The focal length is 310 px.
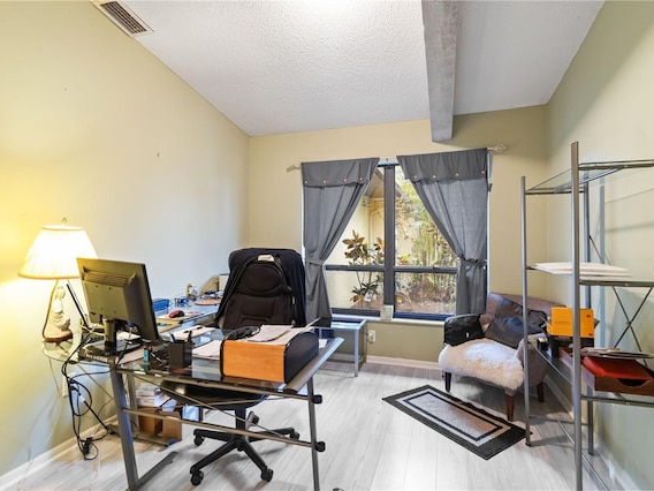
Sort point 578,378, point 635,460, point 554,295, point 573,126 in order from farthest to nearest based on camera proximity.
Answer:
point 554,295 → point 573,126 → point 635,460 → point 578,378

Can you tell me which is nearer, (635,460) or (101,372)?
(635,460)

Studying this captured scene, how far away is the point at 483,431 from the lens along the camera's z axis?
6.92ft

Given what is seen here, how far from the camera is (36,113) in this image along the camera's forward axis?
1.86 meters

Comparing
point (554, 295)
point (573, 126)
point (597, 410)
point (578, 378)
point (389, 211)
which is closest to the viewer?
point (578, 378)

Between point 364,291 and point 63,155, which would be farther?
point 364,291

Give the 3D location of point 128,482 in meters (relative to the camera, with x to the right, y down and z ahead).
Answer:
(-1.03, 1.23, 1.68)

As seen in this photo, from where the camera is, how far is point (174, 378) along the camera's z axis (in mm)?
1353

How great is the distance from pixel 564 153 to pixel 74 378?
3838 mm

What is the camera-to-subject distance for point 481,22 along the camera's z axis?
195 centimetres

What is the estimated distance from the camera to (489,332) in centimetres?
278

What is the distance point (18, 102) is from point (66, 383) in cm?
165

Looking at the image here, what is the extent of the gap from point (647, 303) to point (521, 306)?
4.36ft

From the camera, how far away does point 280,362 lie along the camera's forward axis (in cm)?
123

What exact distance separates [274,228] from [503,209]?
2.52 metres

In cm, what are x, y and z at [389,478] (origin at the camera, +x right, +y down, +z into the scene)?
(35, 128, 172)

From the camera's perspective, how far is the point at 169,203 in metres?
2.77

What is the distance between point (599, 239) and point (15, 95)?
341 cm

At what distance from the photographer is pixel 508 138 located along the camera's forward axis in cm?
304

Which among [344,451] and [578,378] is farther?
[344,451]

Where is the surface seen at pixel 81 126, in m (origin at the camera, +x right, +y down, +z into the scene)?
(-1.58, -0.77, 2.09)

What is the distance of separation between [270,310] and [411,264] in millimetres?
1962

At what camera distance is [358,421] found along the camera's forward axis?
2.28 meters
